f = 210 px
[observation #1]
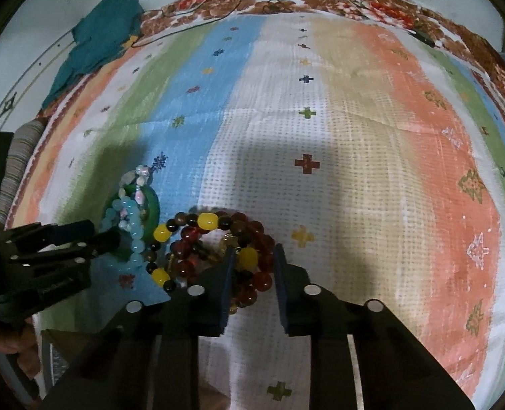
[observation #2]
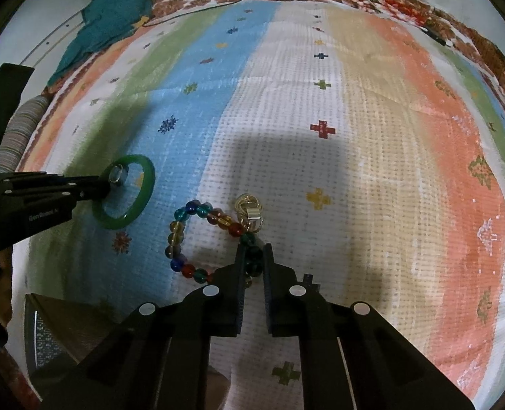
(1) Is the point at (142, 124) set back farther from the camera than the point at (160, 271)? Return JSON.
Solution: {"estimate": true}
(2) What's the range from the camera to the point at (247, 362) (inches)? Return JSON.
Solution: {"estimate_in": 3.8}
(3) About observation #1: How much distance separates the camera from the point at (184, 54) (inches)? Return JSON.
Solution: {"estimate_in": 11.5}
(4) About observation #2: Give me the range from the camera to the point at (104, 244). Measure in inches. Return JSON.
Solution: {"estimate_in": 5.5}
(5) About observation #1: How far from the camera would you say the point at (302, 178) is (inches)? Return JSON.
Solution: {"estimate_in": 6.0}
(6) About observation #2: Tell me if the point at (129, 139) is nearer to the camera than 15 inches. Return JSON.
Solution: {"estimate": true}
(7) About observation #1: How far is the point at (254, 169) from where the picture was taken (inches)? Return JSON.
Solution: {"estimate_in": 6.4}
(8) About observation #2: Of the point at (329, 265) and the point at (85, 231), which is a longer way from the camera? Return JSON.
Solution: {"estimate": "point at (85, 231)"}
